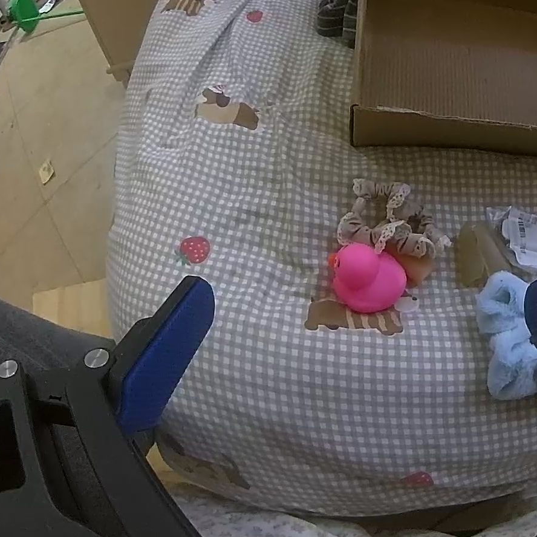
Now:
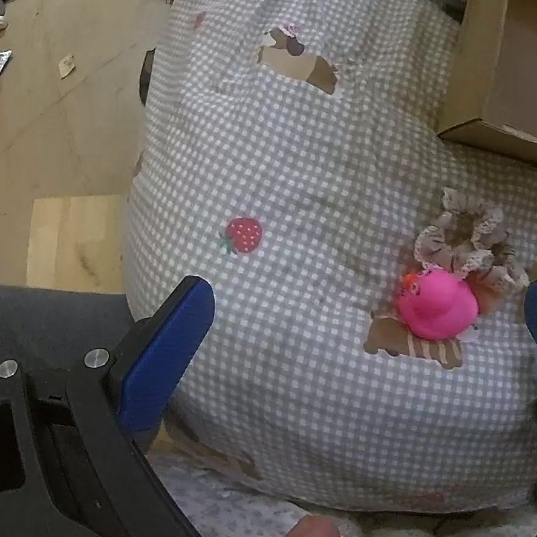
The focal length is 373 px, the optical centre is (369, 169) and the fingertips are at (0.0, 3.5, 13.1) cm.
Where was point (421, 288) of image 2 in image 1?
[340, 261]
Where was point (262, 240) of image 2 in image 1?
[210, 252]
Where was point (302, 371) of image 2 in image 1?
[252, 353]
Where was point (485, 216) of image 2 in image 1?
[393, 192]
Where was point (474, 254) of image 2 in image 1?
[387, 225]
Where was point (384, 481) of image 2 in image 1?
[358, 464]
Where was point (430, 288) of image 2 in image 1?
[350, 260]
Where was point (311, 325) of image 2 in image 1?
[256, 312]
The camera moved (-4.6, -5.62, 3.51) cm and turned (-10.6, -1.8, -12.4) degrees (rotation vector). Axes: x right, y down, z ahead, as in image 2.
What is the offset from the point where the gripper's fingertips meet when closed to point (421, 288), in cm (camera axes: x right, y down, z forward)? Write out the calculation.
Same point in image 1: (340, 261)
Lens distortion: small
Corrected for the turn = (340, 261) rotated by (10.6, 1.8, 12.4) degrees = (341, 184)
Shift in y = 184 - 288 = -104 px
Pixels from centre = 184 - 169 = 15 px
Depth = (focal length * move down - pixels from centre * move ahead) / shift = (373 * (-5.62) - 15 * 3.51) / (-104) = (-2096.26 - 52.65) / (-104) = -2148.91 / (-104) = 20.7 cm
Right of the camera ≈ 3.0 cm
Down from the camera ≈ 6.9 cm
Offset = (right, down, depth) - fingertips = (3.0, 6.9, 20.7) - (0.0, 3.5, 13.1) = (3.0, 3.4, 7.6) cm
Between the fingers? no
